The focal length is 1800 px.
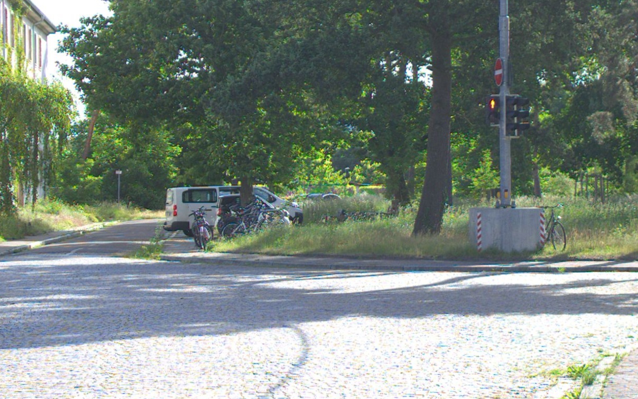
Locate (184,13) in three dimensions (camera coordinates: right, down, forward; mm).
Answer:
(-4145, -5677, 55513)

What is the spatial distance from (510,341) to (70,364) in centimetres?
491

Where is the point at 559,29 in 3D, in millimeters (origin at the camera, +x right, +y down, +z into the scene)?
(6218, -4351, 46790)

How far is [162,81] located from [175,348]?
41196 millimetres

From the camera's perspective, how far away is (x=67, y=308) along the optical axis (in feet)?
76.6

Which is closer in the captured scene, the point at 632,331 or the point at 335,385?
the point at 335,385

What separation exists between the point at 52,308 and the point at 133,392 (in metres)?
9.98

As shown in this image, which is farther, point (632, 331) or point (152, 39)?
point (152, 39)

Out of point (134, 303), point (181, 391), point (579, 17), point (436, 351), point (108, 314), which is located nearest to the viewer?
point (181, 391)

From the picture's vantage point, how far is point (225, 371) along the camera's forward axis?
49.7ft

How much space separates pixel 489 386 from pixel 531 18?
89.8ft

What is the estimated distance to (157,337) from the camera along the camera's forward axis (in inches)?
737

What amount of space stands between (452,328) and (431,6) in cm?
2381

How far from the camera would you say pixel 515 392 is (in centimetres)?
1413

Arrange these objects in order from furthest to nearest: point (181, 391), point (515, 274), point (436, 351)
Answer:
point (515, 274), point (436, 351), point (181, 391)

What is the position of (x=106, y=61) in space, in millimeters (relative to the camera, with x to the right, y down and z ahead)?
(-6750, -4344, 57215)

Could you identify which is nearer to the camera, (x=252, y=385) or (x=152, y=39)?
(x=252, y=385)

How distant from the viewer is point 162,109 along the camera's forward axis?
5701 cm

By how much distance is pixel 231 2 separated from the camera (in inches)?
2183

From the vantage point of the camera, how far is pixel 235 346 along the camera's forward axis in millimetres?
17544

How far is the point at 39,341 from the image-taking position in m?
18.3

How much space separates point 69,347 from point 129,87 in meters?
41.3

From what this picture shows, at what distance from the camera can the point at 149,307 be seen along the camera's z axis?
23316mm
